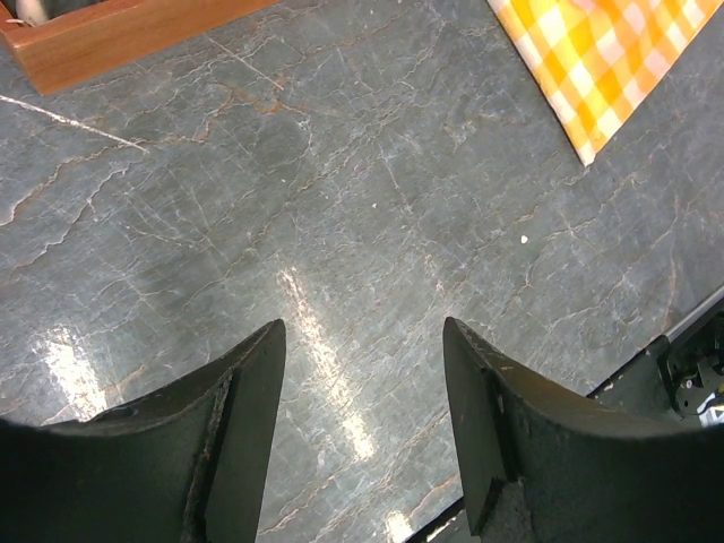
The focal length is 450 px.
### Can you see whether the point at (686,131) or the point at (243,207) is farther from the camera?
The point at (686,131)

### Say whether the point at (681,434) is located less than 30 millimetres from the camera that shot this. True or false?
False

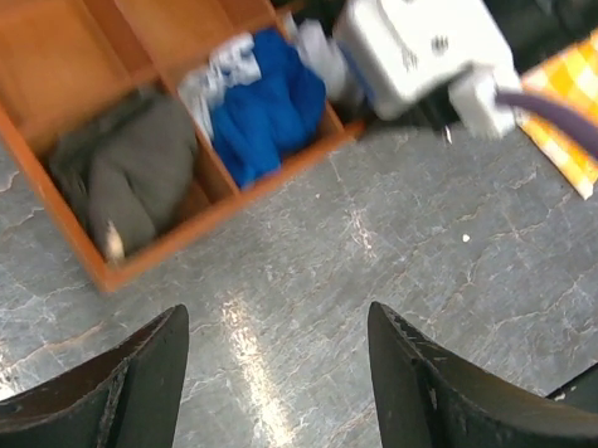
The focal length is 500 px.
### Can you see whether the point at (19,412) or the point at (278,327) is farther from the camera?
The point at (278,327)

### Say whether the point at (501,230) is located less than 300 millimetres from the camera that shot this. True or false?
False

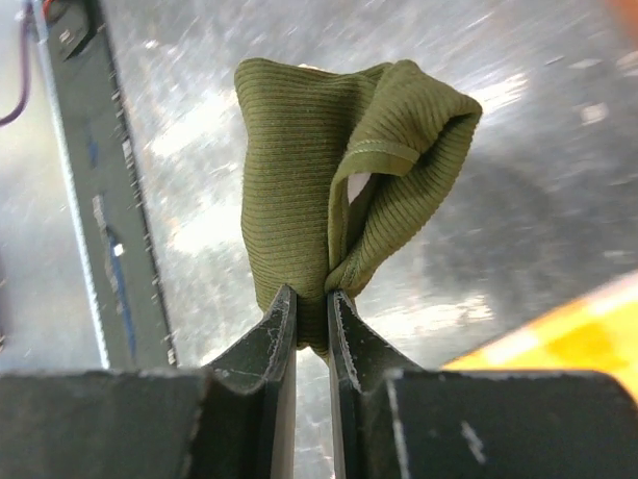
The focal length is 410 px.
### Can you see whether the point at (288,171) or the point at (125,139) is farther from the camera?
The point at (125,139)

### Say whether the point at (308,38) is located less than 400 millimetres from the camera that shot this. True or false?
True

